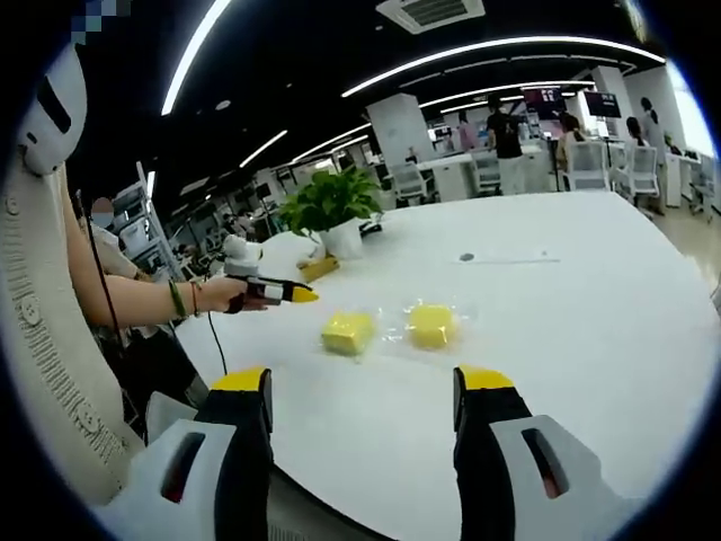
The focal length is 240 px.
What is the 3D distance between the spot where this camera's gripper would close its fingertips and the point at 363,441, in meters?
0.219

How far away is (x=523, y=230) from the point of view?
59.8 cm

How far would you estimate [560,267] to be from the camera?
15.53 inches

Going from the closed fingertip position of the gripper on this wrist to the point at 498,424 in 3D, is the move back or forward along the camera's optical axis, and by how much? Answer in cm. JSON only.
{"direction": "back", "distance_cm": 7.6}

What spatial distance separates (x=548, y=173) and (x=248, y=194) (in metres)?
6.172

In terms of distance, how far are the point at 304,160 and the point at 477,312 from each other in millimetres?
5855

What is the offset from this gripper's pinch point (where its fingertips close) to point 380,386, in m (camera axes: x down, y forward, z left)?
(0.131, 0.209, -0.017)

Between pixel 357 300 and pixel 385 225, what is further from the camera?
pixel 385 225

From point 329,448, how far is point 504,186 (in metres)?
3.043

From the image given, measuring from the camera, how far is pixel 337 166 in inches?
216.43

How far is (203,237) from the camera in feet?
16.240

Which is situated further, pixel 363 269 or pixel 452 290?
pixel 363 269

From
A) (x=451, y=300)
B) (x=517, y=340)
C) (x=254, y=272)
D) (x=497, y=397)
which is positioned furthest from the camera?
(x=451, y=300)

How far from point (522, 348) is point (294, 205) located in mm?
790

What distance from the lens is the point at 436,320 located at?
14.70 inches

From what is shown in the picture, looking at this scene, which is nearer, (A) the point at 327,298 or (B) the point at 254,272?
(B) the point at 254,272

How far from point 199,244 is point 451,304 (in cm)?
612.4

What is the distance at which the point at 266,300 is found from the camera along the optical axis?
43.5 cm

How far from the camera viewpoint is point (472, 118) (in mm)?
4280

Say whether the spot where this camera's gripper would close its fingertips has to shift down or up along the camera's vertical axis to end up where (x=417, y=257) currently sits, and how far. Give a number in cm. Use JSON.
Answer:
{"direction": "up", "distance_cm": 8.1}

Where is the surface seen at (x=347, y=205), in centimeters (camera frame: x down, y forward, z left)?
(-20.6, 79.2, 5.0)

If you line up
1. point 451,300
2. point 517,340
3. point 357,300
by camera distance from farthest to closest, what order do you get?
1. point 357,300
2. point 451,300
3. point 517,340

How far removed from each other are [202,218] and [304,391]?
6136 mm

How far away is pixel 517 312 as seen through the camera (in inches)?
13.94

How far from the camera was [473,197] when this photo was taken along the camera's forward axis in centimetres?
302.1

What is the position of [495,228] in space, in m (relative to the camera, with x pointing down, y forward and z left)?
(-0.123, 0.679, -0.431)

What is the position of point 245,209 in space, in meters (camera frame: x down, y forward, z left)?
(-1.447, 5.384, 2.962)
